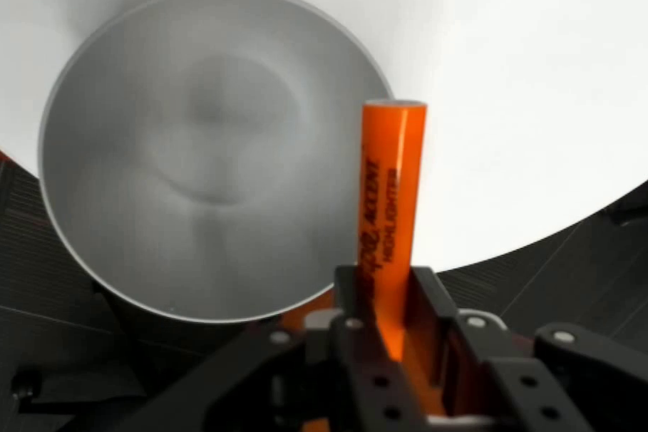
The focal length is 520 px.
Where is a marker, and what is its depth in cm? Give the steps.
Location: (393, 116)
Opposite edges: (358, 226), (412, 231)
Size in the image = √((412 − 358)² + (231 − 226)²) = 54 px
Physical size ≈ 1.5 cm
Distance from the camera = focal length × physical size ÷ size in the image = 520 × 1.5 ÷ 54 = 14.4 cm
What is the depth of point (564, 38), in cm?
32.1
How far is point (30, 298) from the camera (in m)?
1.212
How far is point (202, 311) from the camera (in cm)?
28.8
